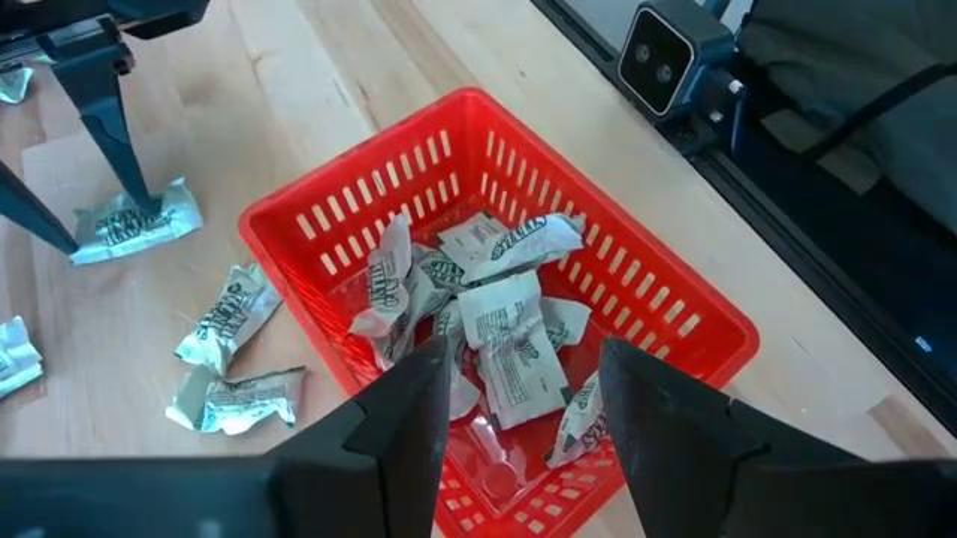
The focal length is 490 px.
Please tell me the depth of the bin at 494,336 as seen from the camera. Report lengths in mm. Answer in JSON. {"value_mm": 186}
With a tolerance of 15 mm, is the gripper pointed at the bin at 494,336? Answer in JSON. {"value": false}
